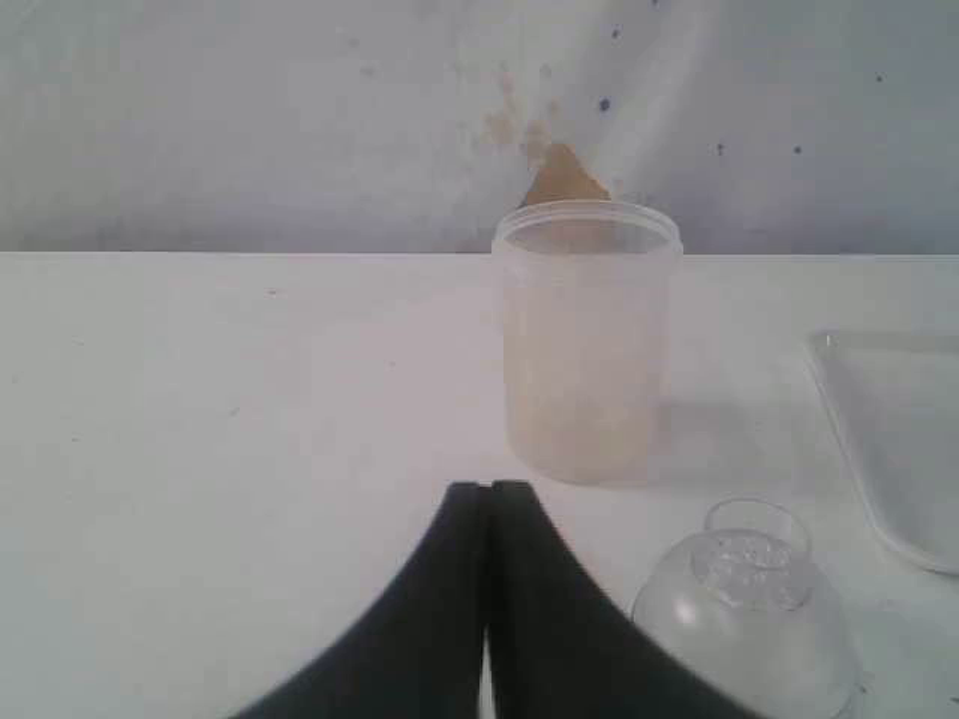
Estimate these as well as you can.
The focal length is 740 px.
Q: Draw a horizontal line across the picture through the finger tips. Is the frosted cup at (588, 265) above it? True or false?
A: True
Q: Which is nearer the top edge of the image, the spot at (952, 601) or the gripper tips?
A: The gripper tips
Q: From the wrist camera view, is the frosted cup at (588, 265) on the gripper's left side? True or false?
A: False
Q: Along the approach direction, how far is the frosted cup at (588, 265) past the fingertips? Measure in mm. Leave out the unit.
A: 235
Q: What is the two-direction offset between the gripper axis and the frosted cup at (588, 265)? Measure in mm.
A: 51 right / 23 down
